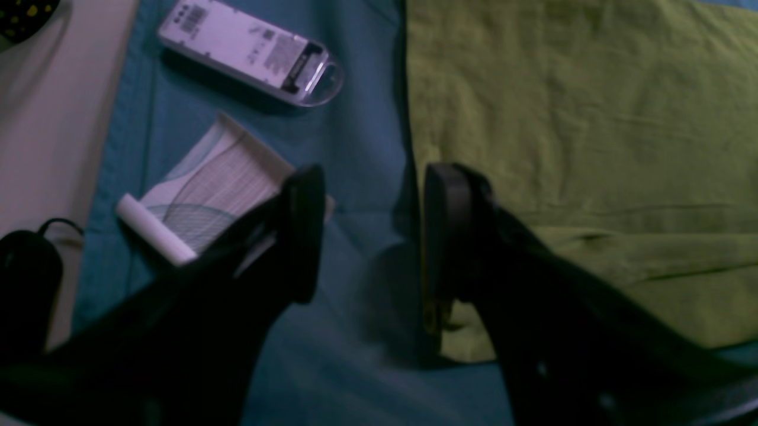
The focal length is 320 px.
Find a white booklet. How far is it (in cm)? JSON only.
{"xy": [227, 176], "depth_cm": 23.5}
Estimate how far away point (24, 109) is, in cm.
26.5
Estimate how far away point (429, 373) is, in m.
0.20
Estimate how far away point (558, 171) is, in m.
0.23
